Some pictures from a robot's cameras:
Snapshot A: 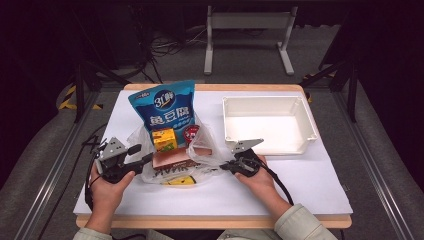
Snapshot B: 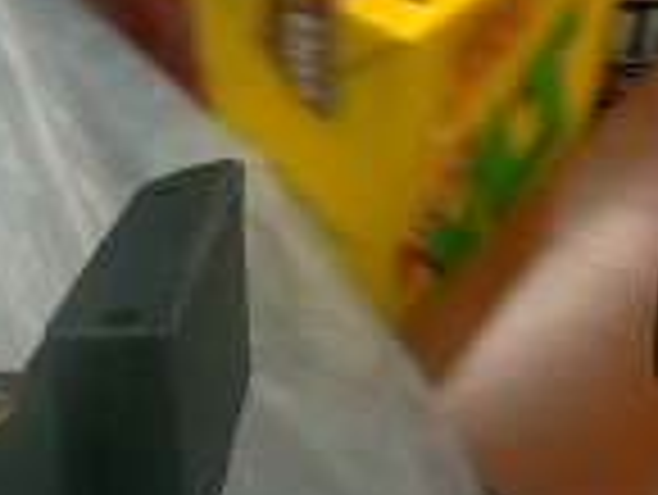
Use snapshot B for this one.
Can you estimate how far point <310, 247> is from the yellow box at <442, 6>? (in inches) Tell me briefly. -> roughly 1.9 in
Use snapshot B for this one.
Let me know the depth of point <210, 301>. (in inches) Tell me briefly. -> The depth is 3.6 in.
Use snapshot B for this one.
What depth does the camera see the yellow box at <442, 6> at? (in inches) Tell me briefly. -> Around 5.0 in.
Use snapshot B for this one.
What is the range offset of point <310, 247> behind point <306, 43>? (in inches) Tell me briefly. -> Around 1.0 in, I think.
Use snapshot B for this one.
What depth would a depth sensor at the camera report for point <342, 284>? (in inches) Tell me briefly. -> It's 6.3 in away.
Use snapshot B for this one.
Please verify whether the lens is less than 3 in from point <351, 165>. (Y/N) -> N
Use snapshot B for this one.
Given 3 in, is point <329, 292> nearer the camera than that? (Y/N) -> N
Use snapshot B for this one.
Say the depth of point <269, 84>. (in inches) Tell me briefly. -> I'd estimate 5.8 in.
